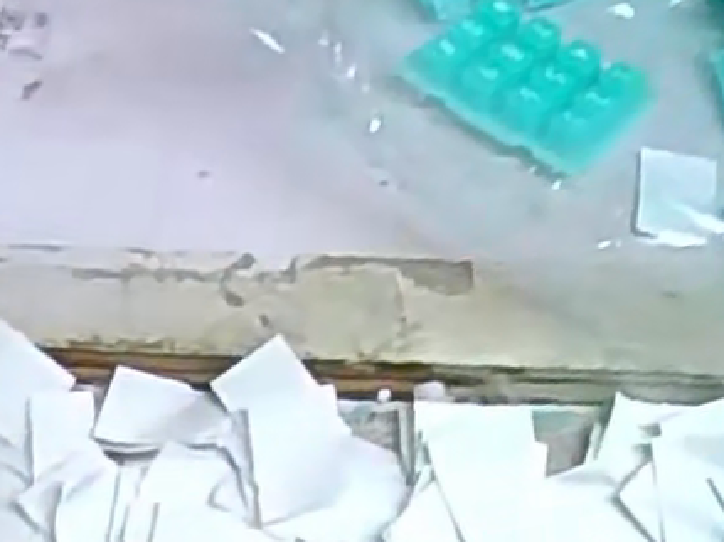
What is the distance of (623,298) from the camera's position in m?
0.314

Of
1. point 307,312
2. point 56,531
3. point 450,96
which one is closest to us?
point 56,531

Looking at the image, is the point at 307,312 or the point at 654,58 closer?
the point at 307,312

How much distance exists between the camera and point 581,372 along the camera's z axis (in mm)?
303

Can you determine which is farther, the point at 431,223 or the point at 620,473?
the point at 431,223

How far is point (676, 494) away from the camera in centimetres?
29.3

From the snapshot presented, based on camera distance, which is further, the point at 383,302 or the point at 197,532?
the point at 383,302

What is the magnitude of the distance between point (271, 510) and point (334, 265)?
64 millimetres

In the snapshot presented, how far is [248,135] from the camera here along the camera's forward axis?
339 millimetres

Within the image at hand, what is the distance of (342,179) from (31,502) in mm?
109

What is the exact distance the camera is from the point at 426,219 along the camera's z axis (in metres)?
0.327

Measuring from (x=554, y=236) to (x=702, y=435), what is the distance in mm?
62

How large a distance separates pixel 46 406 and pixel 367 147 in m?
0.102

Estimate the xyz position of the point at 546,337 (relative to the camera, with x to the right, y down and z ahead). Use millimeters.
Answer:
(44, 16, 306)

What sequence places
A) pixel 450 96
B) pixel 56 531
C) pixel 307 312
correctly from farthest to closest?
pixel 450 96 > pixel 307 312 > pixel 56 531

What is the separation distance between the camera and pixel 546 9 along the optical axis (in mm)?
374

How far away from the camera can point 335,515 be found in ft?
0.942

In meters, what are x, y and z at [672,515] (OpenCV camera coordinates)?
(0.070, 0.056, 0.291)

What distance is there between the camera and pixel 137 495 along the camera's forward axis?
286 mm

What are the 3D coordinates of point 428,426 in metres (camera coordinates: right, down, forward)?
(0.015, 0.036, 0.295)

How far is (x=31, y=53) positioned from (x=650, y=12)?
0.588 feet

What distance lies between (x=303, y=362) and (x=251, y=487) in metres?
0.031

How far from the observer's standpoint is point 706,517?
0.950ft
